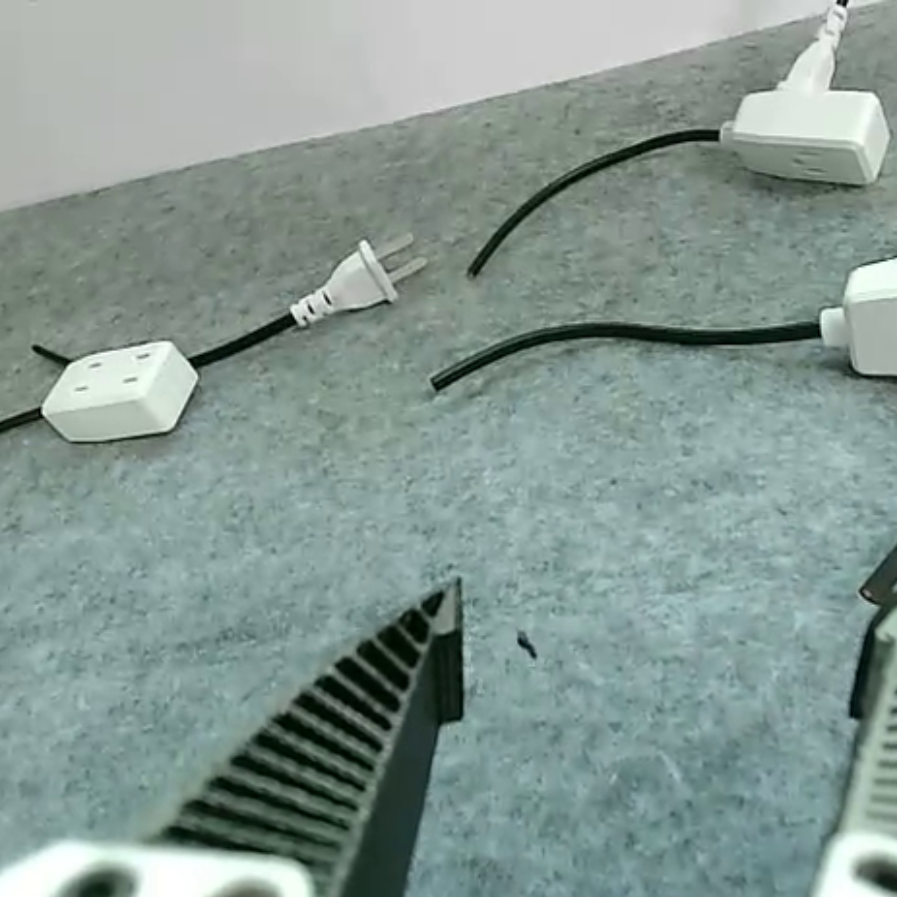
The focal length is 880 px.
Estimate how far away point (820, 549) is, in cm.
22.2
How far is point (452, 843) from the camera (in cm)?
19.7
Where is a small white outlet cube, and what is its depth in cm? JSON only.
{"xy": [132, 392], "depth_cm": 32.9}
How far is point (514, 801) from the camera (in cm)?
20.0
